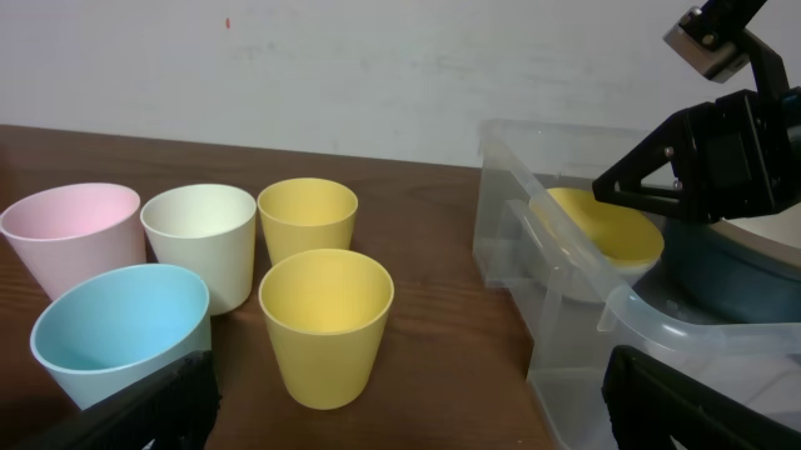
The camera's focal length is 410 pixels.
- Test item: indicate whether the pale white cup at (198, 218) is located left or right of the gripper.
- left
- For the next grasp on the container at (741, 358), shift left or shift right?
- right
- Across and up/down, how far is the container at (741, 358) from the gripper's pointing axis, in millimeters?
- 140 mm right and 50 mm down
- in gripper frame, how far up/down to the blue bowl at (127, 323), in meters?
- 0.085 m down
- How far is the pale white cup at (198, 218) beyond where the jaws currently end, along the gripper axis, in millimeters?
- 223 mm
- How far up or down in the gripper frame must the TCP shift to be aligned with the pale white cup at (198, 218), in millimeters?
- 65 mm down
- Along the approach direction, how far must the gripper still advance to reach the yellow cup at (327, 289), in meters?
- 0.155 m
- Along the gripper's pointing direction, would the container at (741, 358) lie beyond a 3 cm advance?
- yes
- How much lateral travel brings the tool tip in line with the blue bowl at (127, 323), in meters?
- 0.163 m left
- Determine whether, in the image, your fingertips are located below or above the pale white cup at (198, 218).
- below
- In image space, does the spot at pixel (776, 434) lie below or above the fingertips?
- below
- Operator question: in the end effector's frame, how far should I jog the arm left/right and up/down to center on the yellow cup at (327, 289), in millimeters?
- 50 mm left and 86 mm down
